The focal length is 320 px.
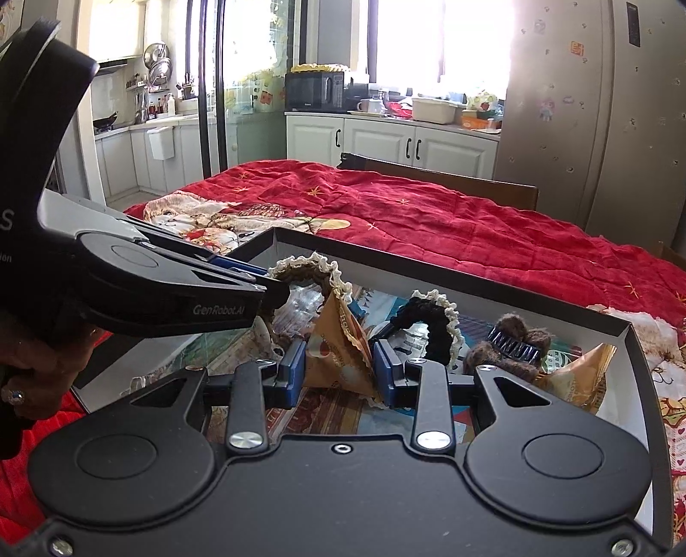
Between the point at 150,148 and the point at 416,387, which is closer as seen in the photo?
the point at 416,387

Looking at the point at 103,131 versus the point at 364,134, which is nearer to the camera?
the point at 364,134

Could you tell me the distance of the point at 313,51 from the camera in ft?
6.52

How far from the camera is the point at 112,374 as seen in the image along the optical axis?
5.86 inches

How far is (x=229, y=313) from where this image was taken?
12.1 centimetres

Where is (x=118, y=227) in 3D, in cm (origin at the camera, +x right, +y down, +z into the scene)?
(-10.2, -1.9, 12.1)

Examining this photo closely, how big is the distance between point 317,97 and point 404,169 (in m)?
1.43

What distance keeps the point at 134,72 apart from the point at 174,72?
0.55 metres

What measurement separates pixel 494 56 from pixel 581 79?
95.5cm

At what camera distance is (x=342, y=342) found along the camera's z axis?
0.14 m

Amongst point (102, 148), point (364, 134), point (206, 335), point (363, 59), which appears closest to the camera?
point (206, 335)

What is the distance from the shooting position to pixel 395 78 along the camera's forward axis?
6.366 ft

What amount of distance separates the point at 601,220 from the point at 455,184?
2.819 feet

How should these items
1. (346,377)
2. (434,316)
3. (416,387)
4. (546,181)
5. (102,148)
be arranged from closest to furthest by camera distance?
(416,387)
(346,377)
(434,316)
(546,181)
(102,148)

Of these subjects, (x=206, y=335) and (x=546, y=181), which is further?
(x=546, y=181)

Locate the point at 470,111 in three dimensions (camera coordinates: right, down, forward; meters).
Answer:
(0.733, -0.901, 1.553)

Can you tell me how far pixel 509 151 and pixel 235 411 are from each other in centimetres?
134.0

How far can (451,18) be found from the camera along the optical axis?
152.4 cm

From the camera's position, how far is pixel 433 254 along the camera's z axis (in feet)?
1.08

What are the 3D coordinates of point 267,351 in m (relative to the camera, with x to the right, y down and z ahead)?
(-0.047, 0.052, 0.195)

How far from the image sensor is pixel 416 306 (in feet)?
0.63

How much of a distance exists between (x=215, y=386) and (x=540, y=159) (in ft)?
4.40

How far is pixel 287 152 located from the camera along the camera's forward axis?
2106 mm
